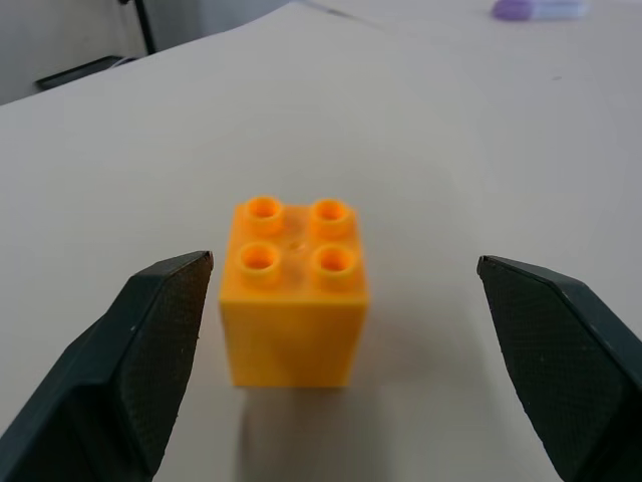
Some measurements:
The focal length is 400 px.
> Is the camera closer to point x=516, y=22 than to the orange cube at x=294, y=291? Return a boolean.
false
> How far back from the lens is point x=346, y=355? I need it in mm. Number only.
97
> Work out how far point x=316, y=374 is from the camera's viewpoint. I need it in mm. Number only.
103
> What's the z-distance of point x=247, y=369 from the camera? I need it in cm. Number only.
10.2
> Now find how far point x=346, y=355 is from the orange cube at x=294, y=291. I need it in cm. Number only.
2.4
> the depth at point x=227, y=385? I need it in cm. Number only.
10.7
